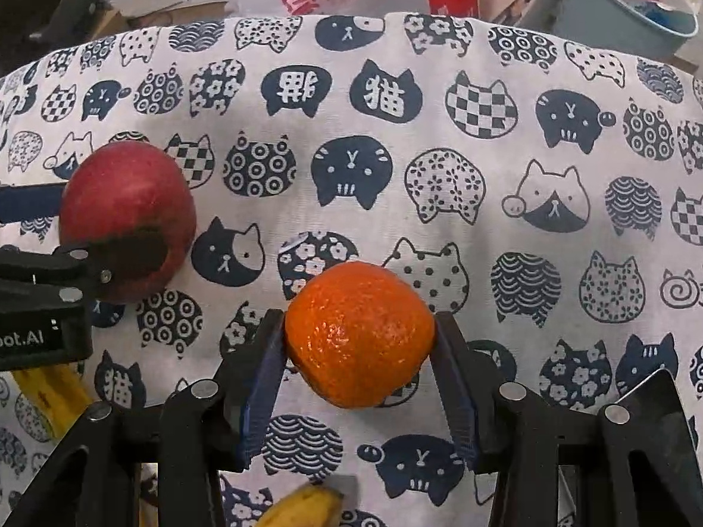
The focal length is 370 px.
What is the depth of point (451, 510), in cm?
12.7
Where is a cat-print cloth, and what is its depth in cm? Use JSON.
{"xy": [493, 214], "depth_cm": 16.8}
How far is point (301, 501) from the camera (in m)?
0.120
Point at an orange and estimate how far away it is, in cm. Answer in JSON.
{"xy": [359, 333], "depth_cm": 9.7}
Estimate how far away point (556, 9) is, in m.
0.482
